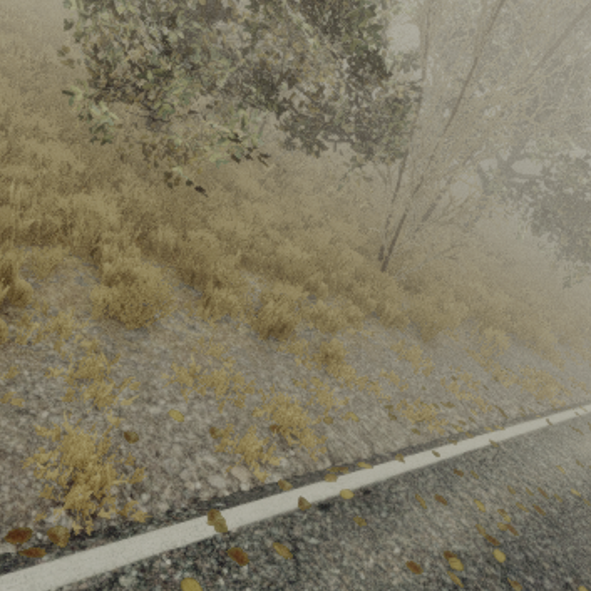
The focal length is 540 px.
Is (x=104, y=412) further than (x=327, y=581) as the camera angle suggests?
Yes

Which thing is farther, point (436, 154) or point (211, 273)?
point (436, 154)

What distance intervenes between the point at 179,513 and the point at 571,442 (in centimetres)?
692

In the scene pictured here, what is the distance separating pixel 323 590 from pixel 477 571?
1700mm

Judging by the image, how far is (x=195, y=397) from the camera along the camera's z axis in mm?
5171

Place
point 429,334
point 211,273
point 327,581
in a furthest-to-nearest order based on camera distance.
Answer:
point 429,334
point 211,273
point 327,581

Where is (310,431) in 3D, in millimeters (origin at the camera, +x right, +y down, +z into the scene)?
(177, 1374, 5628)

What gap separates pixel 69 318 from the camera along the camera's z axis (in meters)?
4.99

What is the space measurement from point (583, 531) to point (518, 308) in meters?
8.49

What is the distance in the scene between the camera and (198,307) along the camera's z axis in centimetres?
653

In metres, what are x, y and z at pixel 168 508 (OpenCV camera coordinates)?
(-0.88, 1.49, 3.99)

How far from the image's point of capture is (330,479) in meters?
4.89

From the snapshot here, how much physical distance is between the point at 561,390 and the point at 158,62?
9872mm

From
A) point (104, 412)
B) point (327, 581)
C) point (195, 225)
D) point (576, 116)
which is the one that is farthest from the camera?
point (576, 116)

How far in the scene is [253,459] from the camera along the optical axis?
4.73 m

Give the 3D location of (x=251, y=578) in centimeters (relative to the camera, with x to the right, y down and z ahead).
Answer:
(-27, 183, 367)

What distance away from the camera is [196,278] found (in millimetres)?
6912

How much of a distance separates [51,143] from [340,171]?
36.7 ft

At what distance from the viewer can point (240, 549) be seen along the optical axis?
12.5ft

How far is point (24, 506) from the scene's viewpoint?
3534 millimetres

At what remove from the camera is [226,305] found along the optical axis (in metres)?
6.57

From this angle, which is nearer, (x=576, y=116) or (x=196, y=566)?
(x=196, y=566)

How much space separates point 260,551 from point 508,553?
8.86 ft
